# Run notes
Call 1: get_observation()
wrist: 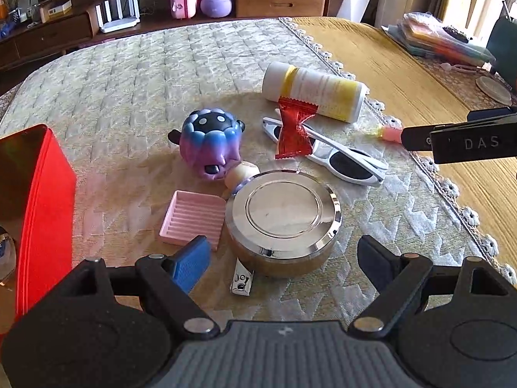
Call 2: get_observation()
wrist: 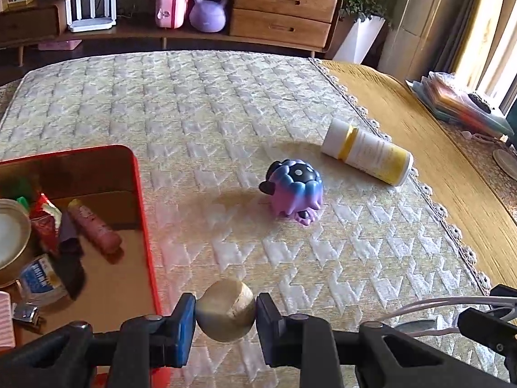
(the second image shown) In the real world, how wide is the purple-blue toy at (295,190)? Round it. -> 5 centimetres wide.
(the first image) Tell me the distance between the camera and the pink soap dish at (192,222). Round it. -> It's 20 centimetres away.
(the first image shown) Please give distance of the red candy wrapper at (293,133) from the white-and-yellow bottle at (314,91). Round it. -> Estimated: 7 centimetres.
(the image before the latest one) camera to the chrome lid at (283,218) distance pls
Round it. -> 18 centimetres from the camera.
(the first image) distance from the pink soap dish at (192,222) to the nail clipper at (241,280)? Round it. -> Around 6 centimetres, point to point.
